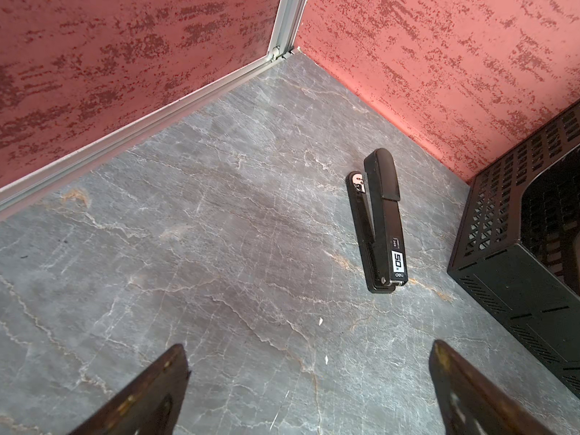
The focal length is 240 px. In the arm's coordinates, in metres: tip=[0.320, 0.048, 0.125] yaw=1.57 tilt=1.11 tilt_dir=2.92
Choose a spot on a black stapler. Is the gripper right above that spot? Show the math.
Black stapler: at (379, 237)
Spot straight below the gripper: (247, 371)
Offset right in the image ≈ 0.117 m
Offset up in the image ≈ 0.113 m
Image right, in the arm's axes = (cos(yaw), sin(yaw)) = (cos(1.57), sin(1.57)) = (0.001, 1.000)
Image up, in the arm's axes = (-sin(yaw), cos(yaw)) = (-1.000, 0.001)
Move = offset right * image right + offset up * image up = 0.117 * (0.001, 1.000) + 0.113 * (-1.000, 0.001) = (-0.113, 0.117) m
Goal = tip + move = (0.320, 0.048) + (-0.113, 0.117) = (0.207, 0.165) m
Length of the move = sqrt((-0.113)^2 + 0.117^2) = 0.163 m
Lined up (within 0.02 m)? 0.163 >= 0.02, so no
